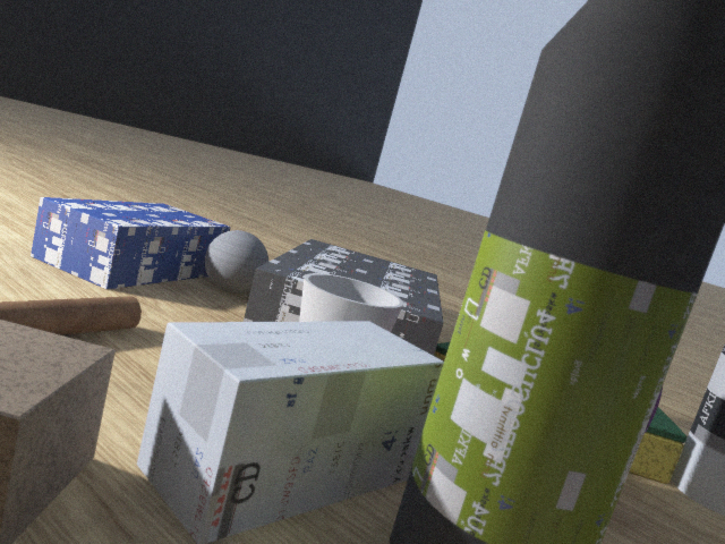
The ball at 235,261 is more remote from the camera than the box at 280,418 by 338 millimetres.
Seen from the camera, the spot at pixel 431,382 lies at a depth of 322 millimetres.
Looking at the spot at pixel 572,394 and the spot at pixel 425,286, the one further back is the spot at pixel 425,286.
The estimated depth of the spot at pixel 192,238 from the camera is 611 millimetres.
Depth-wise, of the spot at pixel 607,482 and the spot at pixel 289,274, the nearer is the spot at pixel 607,482.
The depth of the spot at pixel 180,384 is 259 millimetres.
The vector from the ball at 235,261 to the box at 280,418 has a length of 358 millimetres.
